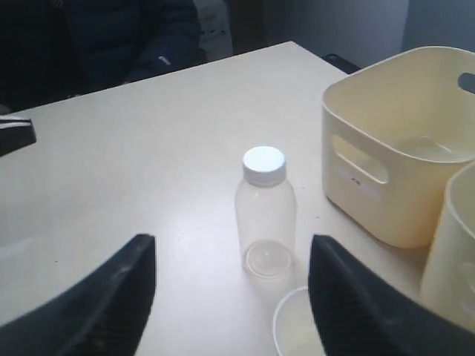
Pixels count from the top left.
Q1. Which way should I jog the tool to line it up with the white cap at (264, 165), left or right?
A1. right

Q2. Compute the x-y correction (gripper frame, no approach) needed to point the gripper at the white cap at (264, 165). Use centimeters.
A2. 2.7 centimeters right and 4.0 centimeters down

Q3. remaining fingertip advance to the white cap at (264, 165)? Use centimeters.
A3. about 19.4 centimeters

